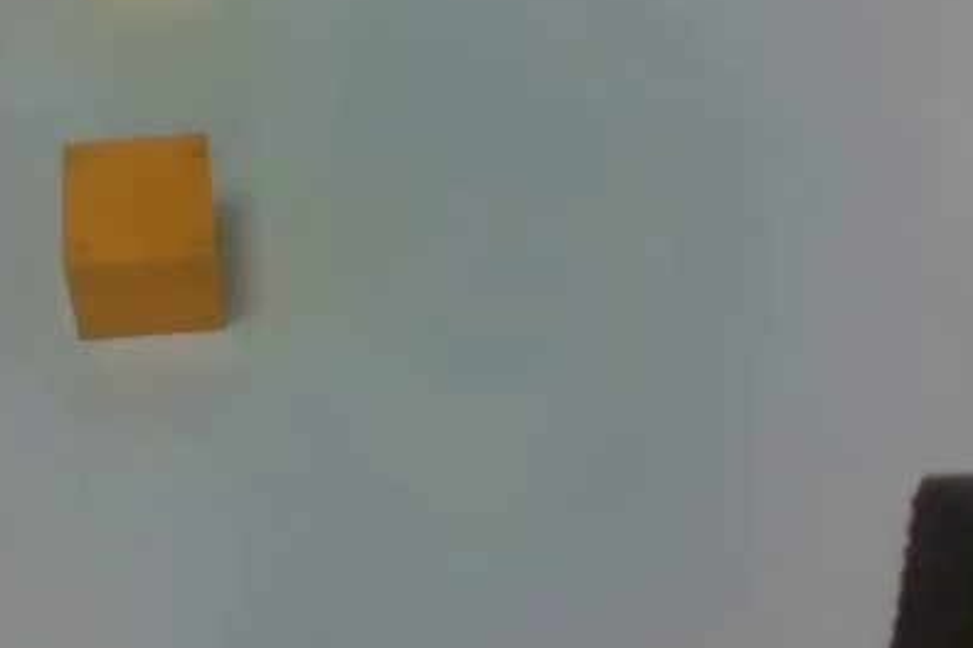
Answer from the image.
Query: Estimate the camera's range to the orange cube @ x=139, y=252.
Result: about 38.1 cm
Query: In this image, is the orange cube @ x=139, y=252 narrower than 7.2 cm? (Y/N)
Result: Y
